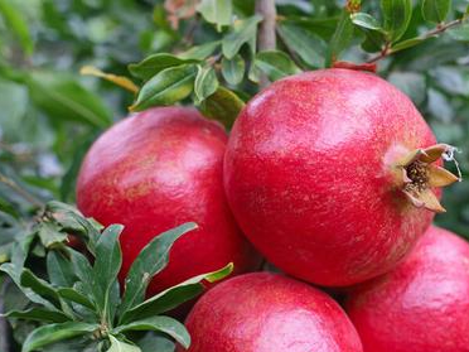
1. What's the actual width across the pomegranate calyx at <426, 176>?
2.6 centimeters
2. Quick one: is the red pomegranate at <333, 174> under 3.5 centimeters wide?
No
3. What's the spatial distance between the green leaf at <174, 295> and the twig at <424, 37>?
15.9 centimeters
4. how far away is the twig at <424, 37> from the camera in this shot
53.6 centimeters
